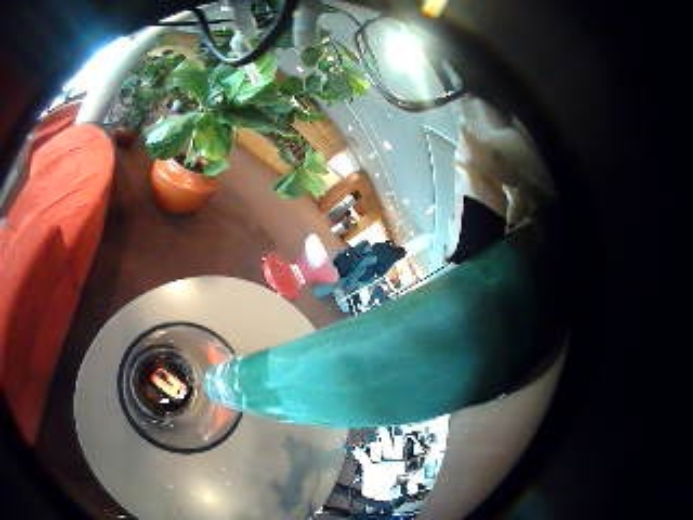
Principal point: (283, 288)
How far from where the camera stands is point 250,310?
51.8 centimetres

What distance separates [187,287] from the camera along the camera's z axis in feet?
1.319

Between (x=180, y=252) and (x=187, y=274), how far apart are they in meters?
0.218

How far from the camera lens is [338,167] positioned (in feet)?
17.222

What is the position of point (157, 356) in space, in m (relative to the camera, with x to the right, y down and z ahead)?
(-0.202, 0.110, 0.207)

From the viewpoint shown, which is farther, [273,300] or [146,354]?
[273,300]

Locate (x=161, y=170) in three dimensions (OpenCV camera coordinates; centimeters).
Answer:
(-94.9, -92.8, 88.5)

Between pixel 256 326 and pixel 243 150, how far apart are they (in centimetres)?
577.3

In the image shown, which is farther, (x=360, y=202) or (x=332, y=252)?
(x=360, y=202)

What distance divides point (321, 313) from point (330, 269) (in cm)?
123.5

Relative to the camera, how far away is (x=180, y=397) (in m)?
0.202

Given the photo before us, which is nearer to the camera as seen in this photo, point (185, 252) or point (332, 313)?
point (185, 252)

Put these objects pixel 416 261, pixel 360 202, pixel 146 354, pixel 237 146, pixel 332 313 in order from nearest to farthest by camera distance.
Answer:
pixel 146 354 < pixel 332 313 < pixel 237 146 < pixel 416 261 < pixel 360 202

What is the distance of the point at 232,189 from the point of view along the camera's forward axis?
92.50 inches

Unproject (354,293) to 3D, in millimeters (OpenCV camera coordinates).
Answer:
(1452, 109, 3129)

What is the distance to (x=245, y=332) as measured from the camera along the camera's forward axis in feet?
1.531

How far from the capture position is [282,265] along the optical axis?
4.726 ft

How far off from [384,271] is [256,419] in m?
2.571

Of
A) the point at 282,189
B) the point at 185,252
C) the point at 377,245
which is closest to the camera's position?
the point at 185,252

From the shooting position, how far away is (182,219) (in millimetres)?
1376

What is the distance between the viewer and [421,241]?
4.031 metres

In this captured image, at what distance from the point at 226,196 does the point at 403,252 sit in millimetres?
2748

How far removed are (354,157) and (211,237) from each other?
6.608m
